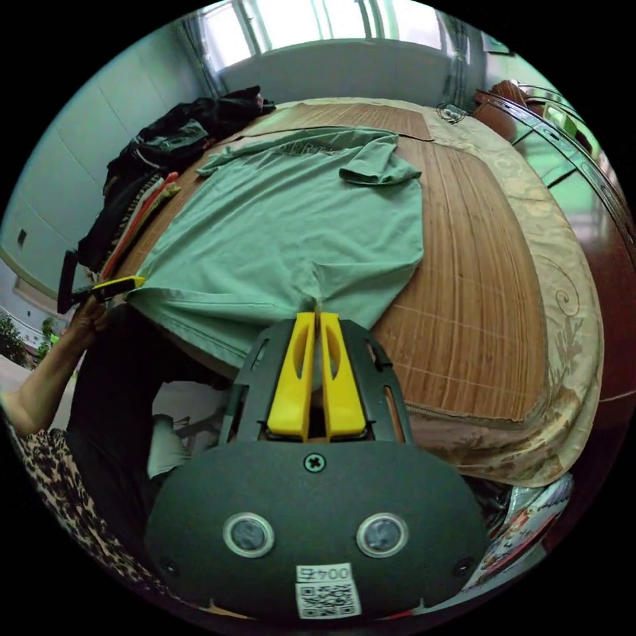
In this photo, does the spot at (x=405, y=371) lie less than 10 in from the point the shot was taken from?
Yes.
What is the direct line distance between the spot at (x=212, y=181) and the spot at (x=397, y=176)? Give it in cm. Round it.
I'd say 46 cm.
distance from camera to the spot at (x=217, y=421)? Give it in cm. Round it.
Roughly 60 cm.
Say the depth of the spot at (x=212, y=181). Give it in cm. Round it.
Around 36 cm.
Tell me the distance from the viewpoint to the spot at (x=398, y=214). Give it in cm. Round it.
Somewhere near 25 cm.
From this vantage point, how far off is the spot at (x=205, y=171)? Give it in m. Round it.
Depth: 0.39 m.
